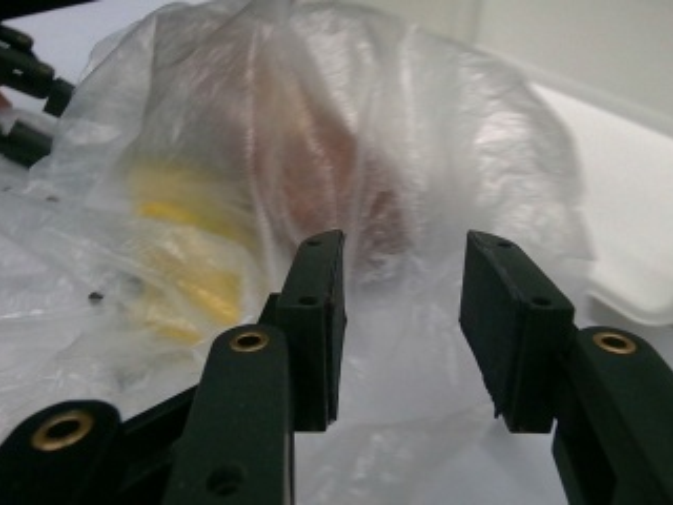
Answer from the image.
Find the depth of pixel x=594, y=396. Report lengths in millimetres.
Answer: 60
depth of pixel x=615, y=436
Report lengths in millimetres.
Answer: 53
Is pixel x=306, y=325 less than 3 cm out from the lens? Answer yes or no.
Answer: No.
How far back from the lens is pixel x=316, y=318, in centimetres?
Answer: 7.4
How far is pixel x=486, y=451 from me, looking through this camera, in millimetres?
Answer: 153
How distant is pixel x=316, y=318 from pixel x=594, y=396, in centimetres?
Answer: 4.2
